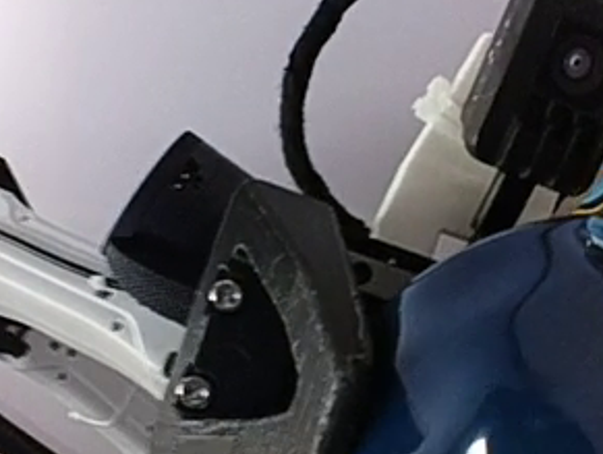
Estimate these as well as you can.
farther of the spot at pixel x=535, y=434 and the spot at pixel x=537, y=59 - The spot at pixel x=537, y=59
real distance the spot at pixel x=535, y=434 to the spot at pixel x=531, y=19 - 12.1 cm
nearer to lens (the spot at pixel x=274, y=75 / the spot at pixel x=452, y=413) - The spot at pixel x=452, y=413
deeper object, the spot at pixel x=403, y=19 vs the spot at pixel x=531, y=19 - The spot at pixel x=403, y=19
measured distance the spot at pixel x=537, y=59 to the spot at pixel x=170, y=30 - 60.1 cm
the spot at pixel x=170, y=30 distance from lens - 70.9 cm
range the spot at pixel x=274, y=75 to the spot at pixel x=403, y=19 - 14.6 cm
